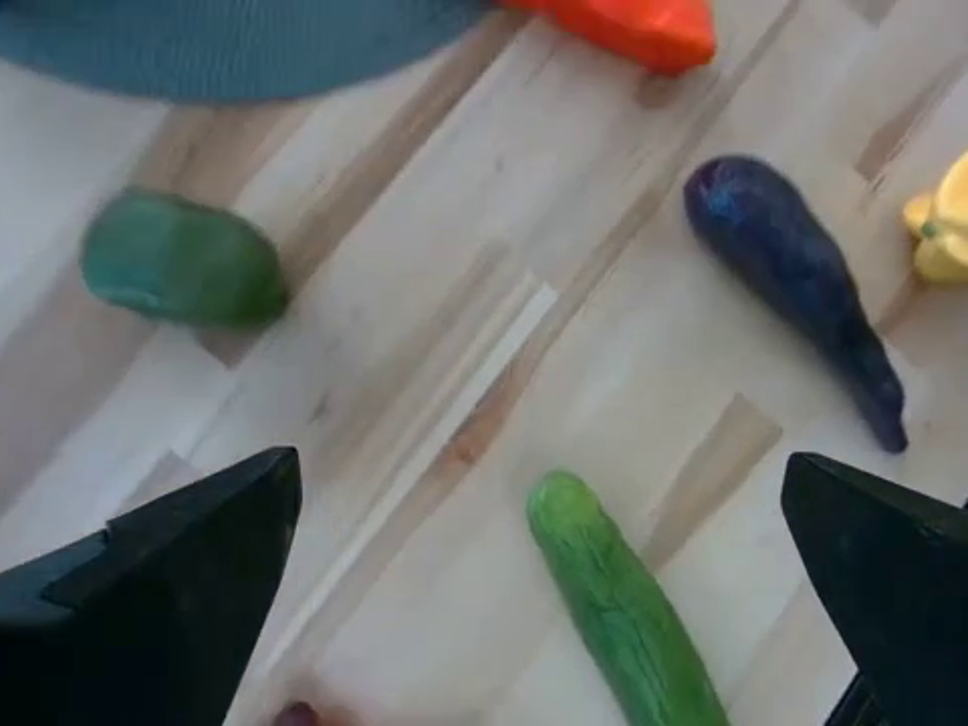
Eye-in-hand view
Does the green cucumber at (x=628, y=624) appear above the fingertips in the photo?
No.

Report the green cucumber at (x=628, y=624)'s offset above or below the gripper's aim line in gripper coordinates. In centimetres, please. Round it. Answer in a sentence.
In the tool frame, the vertical correction needed to align with the green cucumber at (x=628, y=624) is 13 centimetres down.

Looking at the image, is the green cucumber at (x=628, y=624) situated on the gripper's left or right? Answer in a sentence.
To center on the green cucumber at (x=628, y=624), the arm must translate right.

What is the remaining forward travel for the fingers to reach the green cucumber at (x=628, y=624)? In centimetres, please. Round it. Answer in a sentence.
The gripper's remaining advance to be level with the green cucumber at (x=628, y=624) is 12 centimetres.

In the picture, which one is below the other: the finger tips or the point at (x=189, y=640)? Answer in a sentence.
In the picture, the point at (x=189, y=640) is below the finger tips.

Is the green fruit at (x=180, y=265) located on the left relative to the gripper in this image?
Yes

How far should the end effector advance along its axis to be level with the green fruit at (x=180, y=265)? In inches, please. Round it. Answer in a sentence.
Projected onto the approach axis, the distance from the fingertips to the green fruit at (x=180, y=265) comes to 5 inches.

